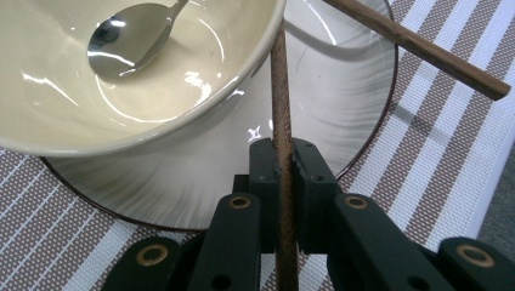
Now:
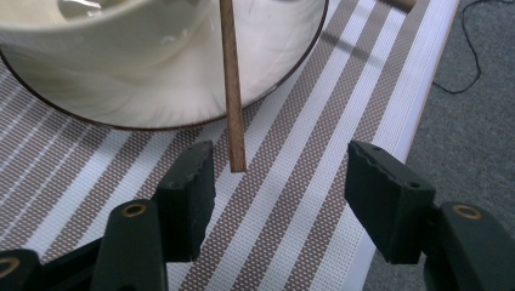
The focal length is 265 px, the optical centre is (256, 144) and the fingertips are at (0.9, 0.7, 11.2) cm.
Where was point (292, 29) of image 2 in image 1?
[346, 97]
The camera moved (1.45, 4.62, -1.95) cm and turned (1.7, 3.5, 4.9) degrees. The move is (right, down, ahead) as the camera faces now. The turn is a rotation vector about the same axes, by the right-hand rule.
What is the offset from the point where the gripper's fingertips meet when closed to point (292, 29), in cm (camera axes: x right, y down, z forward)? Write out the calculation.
Same point in image 1: (346, 97)
Lens distortion: small
Without the rotation = (346, 97) rotated by (-1.7, -3.5, -4.9) degrees = (324, 99)
Shift in y = 99 − 29 = 70 px
Pixels from centre = 99 − 144 = -45 px
Depth = (focal length × move down − pixels from centre × move ahead) / shift = (265 × 4.62 − (-45) × (-1.95)) / 70 = (1224.3 − 87.75) / 70 = 1136.55 / 70 = 16.2 cm
Right of the camera = (x − centre x) × depth / focal length = (292 − 256) × 16.2 / 265 = 2.2 cm
Down from the camera = (y − centre y) × depth / focal length = (29 − 144) × 16.2 / 265 = -7.0 cm
Offset = (right, down, depth) − fingertips = (2.2, -7.0, 16.2) − (0.9, 0.7, 11.2) = (1.3, -7.7, 5.0) cm
Would the fingertips close on that exact spot? no
